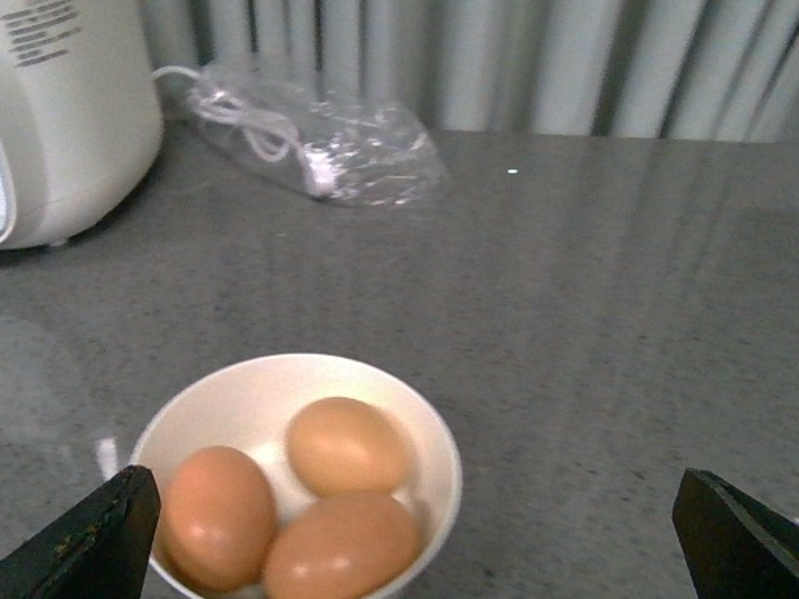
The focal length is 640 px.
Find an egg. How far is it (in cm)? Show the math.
Location: (354, 540)
Edge pixels: (265, 585), (408, 514)
Size in pixels = sqrt((408 - 265)^2 + (585 - 514)^2) = 160 px
Real size ≈ 5.5 cm
Distance = focal length * real size / size in pixels = 640 * 5.5 / 160 = 22.0 cm
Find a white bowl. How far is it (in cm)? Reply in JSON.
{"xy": [240, 407], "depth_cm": 26.9}
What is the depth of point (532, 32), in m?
0.562
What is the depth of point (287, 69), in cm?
53.7
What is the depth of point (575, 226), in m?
0.465
